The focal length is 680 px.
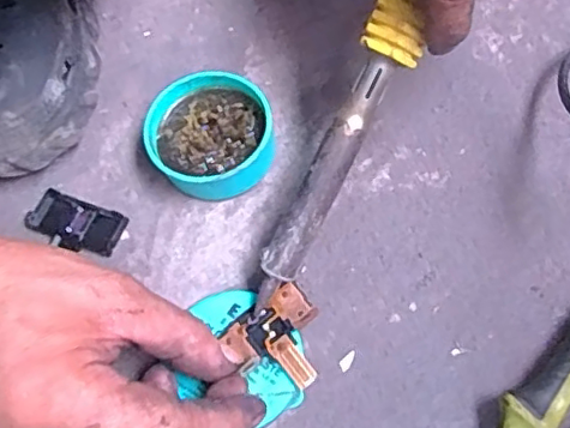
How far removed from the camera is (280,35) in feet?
1.260

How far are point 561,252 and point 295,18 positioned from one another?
0.196 metres

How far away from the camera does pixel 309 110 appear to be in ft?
1.198

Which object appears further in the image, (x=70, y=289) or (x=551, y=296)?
(x=551, y=296)

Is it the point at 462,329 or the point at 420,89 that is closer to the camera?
the point at 462,329

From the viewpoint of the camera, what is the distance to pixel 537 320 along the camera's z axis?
308 millimetres

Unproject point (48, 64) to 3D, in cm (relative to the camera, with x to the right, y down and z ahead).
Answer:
(-11.1, -7.3, 34.4)

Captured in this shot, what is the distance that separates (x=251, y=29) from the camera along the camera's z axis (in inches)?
15.28

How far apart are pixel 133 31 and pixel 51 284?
18.4cm

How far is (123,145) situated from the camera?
374mm

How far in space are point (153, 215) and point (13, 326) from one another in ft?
0.376

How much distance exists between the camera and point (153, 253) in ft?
1.142

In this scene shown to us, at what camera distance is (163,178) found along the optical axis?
362mm

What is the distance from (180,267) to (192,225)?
2.2cm

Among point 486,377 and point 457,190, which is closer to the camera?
point 486,377

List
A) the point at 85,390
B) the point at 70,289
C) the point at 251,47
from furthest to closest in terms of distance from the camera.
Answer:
the point at 251,47 > the point at 70,289 > the point at 85,390

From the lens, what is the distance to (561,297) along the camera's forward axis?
1.017ft

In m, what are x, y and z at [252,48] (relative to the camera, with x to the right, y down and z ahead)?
(-0.017, -0.093, 0.384)

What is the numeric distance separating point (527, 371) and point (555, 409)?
0.029 metres

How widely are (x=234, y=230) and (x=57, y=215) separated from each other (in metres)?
0.090

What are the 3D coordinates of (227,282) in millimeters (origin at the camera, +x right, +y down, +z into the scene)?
(-26, 33, 338)

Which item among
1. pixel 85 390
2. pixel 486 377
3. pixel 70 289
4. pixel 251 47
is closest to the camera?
pixel 85 390

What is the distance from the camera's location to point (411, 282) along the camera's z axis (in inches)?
12.81
